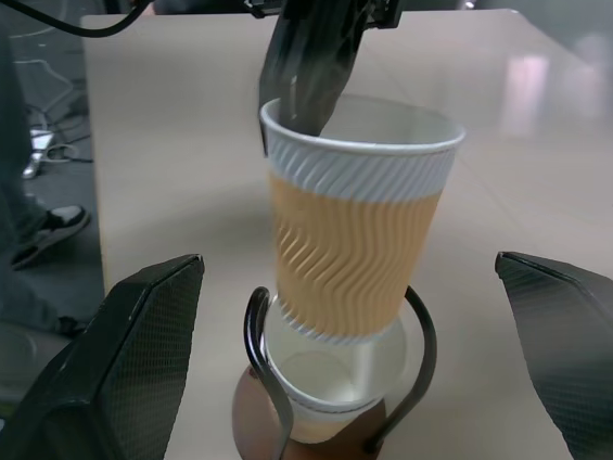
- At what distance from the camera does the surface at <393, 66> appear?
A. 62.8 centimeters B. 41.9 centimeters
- A
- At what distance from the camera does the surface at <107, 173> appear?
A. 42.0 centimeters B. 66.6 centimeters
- A
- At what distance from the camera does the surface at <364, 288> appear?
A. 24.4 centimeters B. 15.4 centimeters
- B
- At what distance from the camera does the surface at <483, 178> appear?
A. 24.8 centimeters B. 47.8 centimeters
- B
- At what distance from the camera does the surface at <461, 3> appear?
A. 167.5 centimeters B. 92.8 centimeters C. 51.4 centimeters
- B
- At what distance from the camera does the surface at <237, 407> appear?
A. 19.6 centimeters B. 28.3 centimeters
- B
